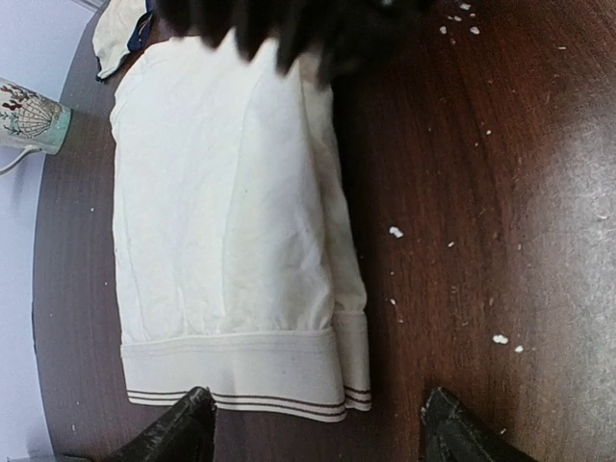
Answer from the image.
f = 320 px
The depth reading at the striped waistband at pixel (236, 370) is 0.123m.
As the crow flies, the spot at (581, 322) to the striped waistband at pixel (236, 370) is 0.127m.
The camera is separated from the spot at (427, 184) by 0.105m.
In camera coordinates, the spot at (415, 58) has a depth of 0.112m.
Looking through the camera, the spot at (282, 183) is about 0.113m away.
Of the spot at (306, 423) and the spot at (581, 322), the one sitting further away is the spot at (306, 423).
